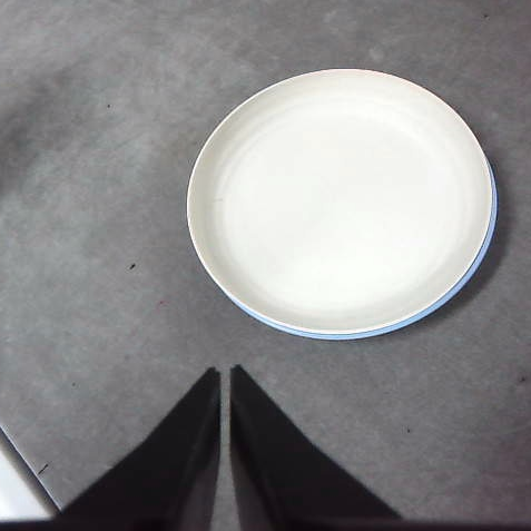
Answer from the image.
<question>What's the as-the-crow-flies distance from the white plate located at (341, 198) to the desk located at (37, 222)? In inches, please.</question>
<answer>10.4 in</answer>
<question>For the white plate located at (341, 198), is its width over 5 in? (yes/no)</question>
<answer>yes</answer>
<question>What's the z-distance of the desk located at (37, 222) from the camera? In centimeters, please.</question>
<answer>44.9 cm</answer>
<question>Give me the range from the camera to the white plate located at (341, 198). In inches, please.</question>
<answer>14.5 in</answer>
